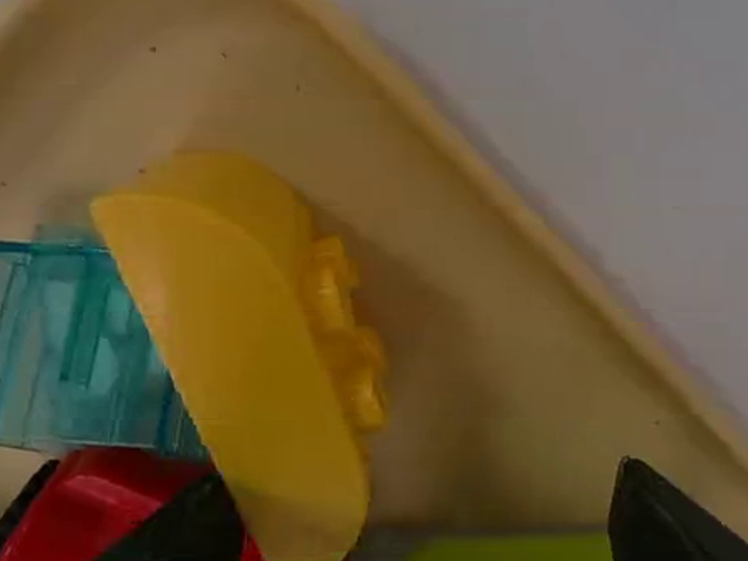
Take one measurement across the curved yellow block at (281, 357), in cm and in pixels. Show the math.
Actual size ≈ 6.0 cm
Opposite edges: (179, 155), (364, 523)
Size in the image = sqrt((364 - 179)^2 + (523 - 155)^2) = 412 px
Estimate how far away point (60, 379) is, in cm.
9.8
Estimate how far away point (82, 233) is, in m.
0.112
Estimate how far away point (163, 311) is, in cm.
8.3
